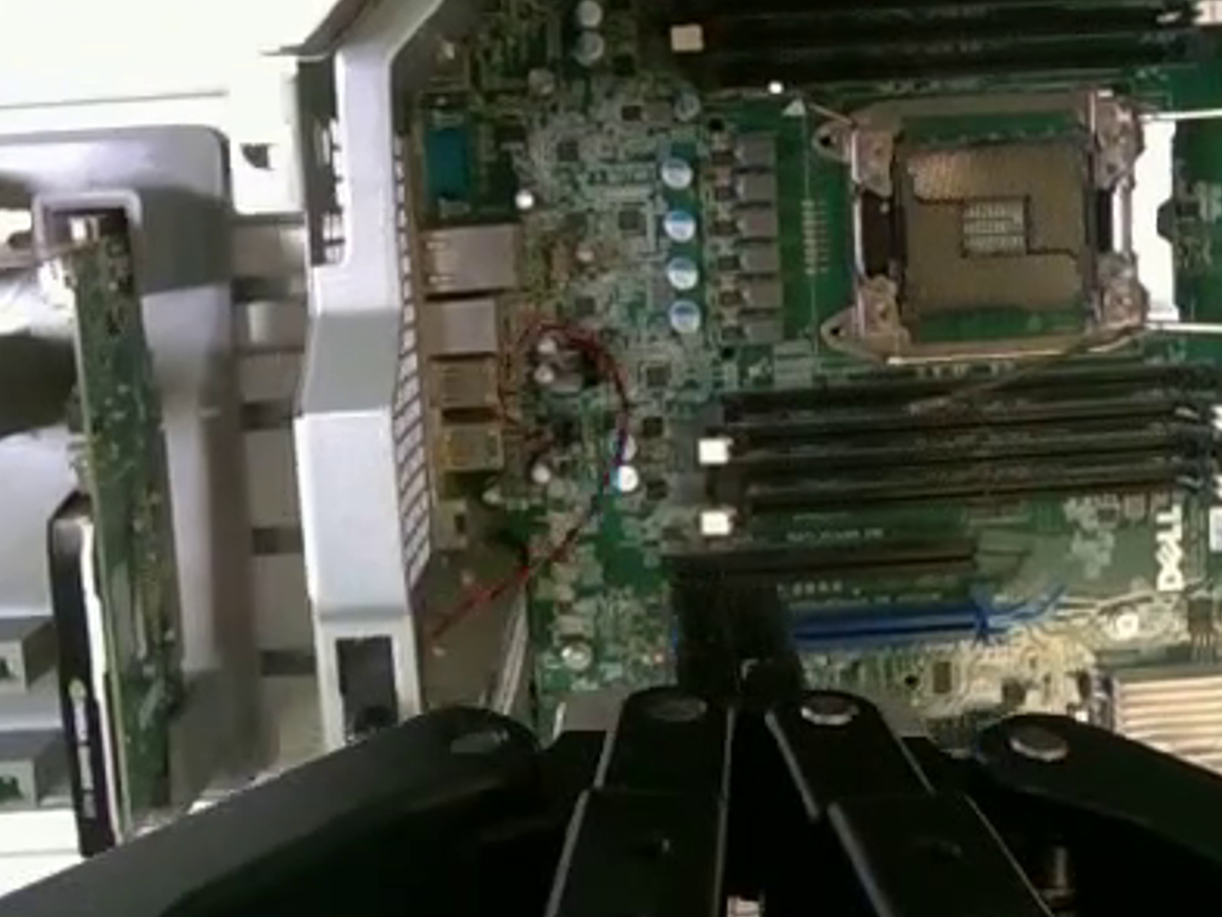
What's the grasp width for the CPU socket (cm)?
8.1 centimetres
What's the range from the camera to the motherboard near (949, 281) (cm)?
35.8 centimetres
